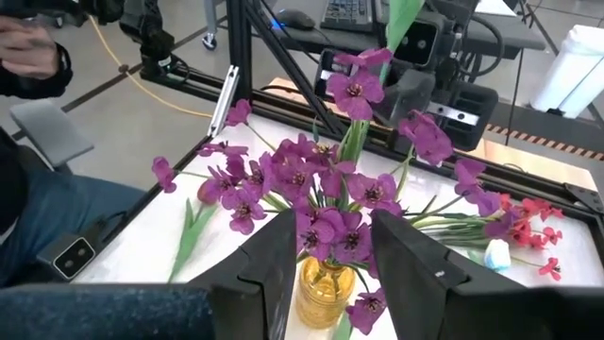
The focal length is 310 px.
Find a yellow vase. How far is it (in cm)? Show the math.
Pixel: (326, 281)
Endpoints: (298, 288), (347, 302)
Size in pixels = √((347 − 298)² + (302 − 288)²) = 51 px
True size ≈ 5.9 cm
Depth = focal length × true size ÷ size in pixels = 310 × 5.9 ÷ 51 = 35.9 cm
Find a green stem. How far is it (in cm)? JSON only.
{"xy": [257, 132], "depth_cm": 65.2}
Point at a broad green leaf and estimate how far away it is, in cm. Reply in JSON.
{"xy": [193, 229], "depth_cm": 45.7}
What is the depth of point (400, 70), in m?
0.294
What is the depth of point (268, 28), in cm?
55.3
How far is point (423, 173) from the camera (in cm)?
61.4
